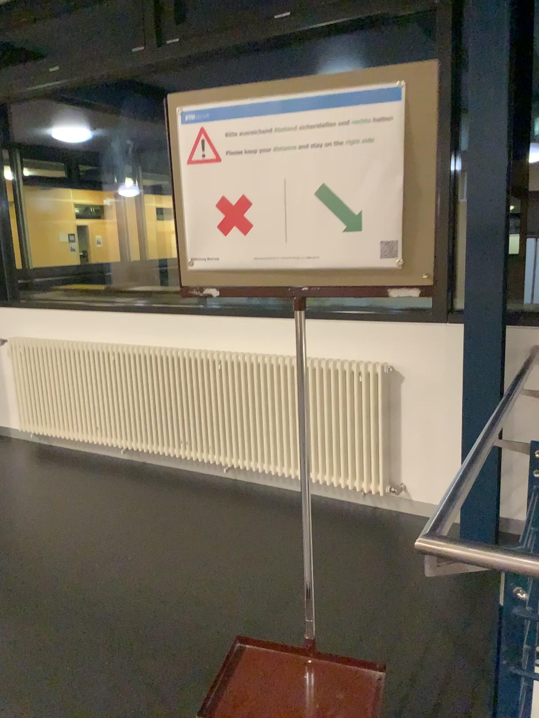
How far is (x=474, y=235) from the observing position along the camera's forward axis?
8.70 ft

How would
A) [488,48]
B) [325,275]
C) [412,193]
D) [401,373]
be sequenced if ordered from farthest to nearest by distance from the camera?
[401,373], [488,48], [325,275], [412,193]

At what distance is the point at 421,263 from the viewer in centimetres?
103

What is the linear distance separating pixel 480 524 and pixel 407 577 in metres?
0.53

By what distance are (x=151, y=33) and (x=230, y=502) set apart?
282 centimetres

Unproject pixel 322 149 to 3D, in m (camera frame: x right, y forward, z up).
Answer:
(0.09, 1.04, 0.35)

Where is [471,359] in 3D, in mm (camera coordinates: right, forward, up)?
(943, 2773, -37)

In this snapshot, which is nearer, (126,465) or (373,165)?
(373,165)

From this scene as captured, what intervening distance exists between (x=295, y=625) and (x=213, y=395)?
1652mm

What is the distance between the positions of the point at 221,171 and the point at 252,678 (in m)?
1.00

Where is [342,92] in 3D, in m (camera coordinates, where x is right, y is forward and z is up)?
(0.13, 1.02, 0.44)

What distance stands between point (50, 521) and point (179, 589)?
1.07 metres

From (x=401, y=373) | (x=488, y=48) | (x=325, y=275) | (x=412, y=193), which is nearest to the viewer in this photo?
(x=412, y=193)

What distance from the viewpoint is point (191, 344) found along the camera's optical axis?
3.78 m

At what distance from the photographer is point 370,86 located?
1007 millimetres

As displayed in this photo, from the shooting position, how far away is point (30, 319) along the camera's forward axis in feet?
14.9

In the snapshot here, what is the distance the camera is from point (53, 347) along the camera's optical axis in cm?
435

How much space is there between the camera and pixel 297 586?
8.67ft

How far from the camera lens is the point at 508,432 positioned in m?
2.31

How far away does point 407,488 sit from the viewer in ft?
10.9

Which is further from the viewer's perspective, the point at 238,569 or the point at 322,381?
the point at 322,381

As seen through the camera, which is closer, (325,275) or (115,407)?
(325,275)

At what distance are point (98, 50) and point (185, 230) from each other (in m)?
3.31
